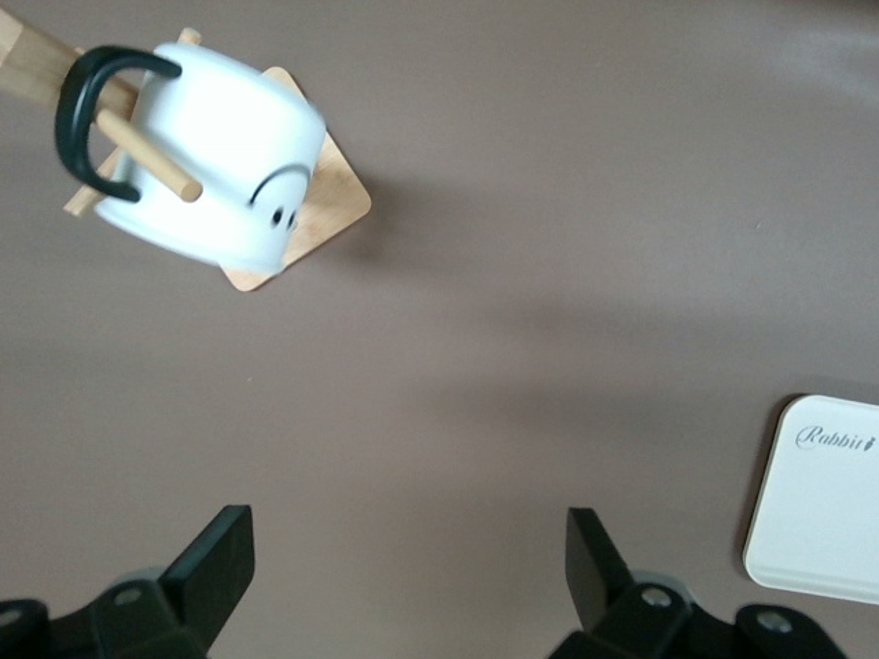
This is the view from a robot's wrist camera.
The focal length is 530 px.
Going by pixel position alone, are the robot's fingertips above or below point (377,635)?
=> above
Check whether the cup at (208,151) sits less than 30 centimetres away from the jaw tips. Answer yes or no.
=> yes
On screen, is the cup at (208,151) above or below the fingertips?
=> above
